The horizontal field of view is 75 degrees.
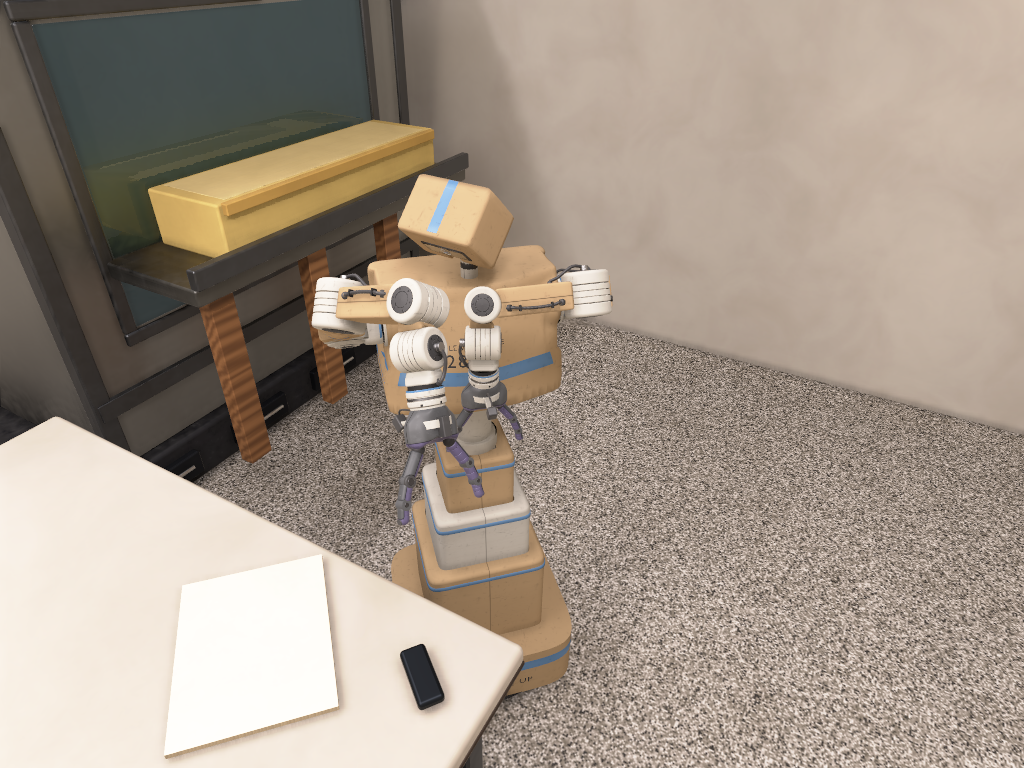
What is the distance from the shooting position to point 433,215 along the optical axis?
1305 mm

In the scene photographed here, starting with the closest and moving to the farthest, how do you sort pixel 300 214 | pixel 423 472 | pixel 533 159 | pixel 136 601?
pixel 136 601 → pixel 423 472 → pixel 300 214 → pixel 533 159

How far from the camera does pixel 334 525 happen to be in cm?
258.5

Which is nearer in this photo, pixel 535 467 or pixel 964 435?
pixel 535 467

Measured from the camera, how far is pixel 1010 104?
2.546 metres

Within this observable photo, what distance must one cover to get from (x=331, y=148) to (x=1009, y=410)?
3.234m

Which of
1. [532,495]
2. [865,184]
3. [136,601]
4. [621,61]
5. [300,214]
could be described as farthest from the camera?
[621,61]

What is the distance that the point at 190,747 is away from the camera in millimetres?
1096

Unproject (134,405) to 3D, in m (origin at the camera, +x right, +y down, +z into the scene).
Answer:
(-1.392, 0.079, 2.453)

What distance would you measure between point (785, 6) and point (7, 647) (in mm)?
3282

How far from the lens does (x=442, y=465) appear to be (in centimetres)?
169.2

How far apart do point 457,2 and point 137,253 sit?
214.1 centimetres

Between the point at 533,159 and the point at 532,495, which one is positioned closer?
the point at 532,495

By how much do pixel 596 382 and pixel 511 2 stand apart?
76.04 inches

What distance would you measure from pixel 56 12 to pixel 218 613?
176.5cm

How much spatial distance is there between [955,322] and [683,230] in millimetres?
1301

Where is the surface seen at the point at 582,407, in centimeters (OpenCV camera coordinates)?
(34.4, 11.5, 324.7)

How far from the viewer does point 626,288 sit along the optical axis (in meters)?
3.746

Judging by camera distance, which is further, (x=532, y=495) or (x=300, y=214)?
(x=532, y=495)

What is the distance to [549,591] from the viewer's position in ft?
6.856

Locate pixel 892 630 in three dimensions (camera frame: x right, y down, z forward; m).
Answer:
(1.267, 0.821, 2.214)

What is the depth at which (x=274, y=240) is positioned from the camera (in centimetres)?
223.7

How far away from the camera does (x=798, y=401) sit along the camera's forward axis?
10.845 feet
